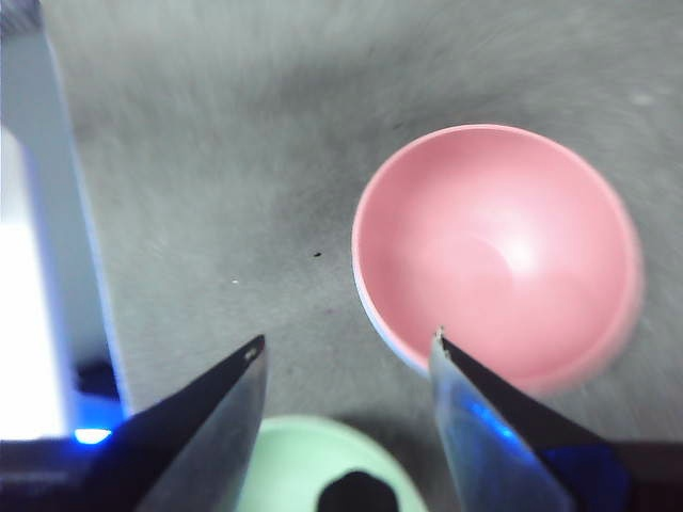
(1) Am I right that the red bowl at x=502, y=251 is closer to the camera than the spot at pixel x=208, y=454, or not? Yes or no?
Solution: No.
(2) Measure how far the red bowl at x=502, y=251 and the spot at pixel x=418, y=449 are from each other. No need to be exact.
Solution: 14 centimetres.
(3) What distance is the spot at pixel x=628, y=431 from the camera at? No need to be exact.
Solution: 31 centimetres.
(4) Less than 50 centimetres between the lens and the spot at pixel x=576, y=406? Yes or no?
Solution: Yes.
